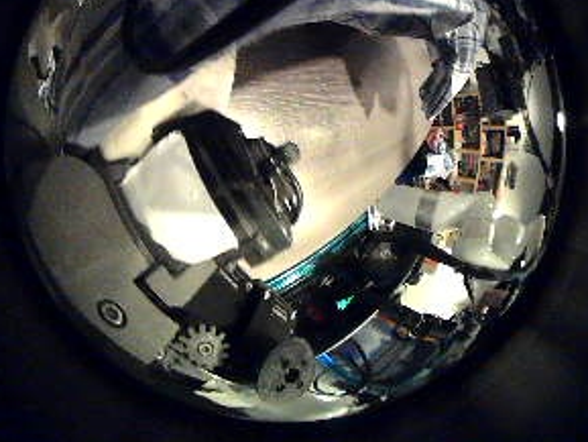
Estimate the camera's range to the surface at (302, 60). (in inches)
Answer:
about 3.3 in
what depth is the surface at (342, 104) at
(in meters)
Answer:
about 0.129 m
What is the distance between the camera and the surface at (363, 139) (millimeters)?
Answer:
about 168 mm
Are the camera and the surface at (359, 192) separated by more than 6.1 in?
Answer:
yes
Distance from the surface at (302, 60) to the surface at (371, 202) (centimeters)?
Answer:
about 21.7 cm
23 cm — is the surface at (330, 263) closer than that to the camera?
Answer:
no
